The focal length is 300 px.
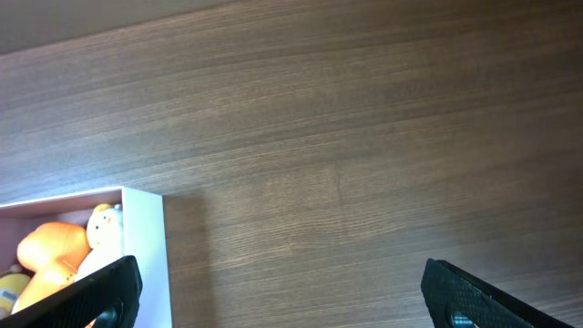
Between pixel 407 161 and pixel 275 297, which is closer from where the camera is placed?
pixel 275 297

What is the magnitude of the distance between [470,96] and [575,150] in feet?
0.49

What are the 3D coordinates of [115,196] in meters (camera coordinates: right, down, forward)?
(-0.202, 0.039, 0.342)

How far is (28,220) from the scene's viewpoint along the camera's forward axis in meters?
0.39

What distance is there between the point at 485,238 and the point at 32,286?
0.52 metres

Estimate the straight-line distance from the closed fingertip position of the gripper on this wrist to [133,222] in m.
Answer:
0.29

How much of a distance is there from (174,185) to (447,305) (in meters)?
0.37

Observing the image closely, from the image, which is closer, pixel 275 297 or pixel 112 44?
pixel 275 297

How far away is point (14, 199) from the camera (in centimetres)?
40.2

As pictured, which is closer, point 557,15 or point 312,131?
point 312,131

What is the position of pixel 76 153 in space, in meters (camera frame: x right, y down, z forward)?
(-0.299, -0.013, 0.414)

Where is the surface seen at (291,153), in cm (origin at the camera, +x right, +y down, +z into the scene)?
(0.4, -1.3, 40.2)

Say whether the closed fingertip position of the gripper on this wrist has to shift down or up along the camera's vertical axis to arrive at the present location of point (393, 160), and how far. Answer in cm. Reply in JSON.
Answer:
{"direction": "up", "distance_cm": 3.8}

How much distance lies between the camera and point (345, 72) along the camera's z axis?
0.43 metres

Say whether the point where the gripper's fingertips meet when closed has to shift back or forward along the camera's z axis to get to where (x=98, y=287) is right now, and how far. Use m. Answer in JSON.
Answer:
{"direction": "back", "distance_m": 0.022}

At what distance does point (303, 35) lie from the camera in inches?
17.51

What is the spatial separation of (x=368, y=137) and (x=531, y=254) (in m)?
0.25

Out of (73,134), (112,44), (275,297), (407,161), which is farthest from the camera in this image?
(112,44)

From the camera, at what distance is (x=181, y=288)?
1.205 ft

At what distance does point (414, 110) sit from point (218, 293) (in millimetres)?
355

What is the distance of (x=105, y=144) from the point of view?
0.41 m

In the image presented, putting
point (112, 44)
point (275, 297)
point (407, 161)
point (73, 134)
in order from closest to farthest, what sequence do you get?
point (275, 297) → point (407, 161) → point (73, 134) → point (112, 44)

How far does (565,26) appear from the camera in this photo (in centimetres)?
43.3

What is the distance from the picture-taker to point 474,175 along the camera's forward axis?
387 mm

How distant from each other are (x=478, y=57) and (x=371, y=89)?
0.17 m

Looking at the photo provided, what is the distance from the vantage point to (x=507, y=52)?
1.400 ft

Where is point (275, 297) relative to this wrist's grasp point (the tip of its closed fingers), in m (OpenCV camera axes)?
(-0.016, 0.130, 0.266)
